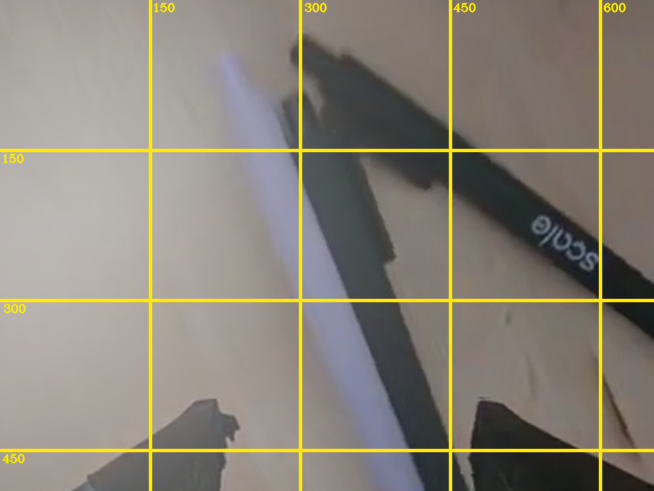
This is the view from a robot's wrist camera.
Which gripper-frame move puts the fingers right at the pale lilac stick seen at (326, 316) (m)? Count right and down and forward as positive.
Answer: 0.000, -0.003, 0.045
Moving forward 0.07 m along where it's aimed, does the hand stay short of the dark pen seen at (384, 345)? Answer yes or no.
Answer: No.
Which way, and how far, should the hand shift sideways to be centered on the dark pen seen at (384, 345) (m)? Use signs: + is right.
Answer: 0.014
